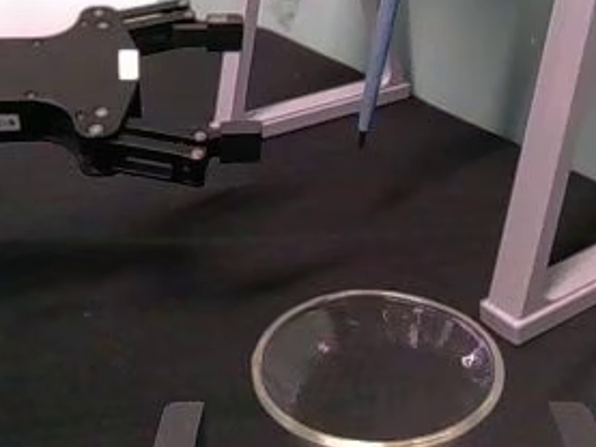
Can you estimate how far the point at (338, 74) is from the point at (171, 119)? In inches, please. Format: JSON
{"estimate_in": 6.3}
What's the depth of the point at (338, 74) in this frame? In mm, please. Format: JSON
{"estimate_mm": 730}
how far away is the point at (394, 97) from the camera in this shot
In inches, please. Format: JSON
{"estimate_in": 26.1}
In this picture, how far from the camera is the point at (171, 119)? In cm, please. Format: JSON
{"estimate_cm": 65.4}
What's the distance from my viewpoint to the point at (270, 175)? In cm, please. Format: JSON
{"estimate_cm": 55.5}
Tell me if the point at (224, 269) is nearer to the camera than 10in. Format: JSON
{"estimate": false}
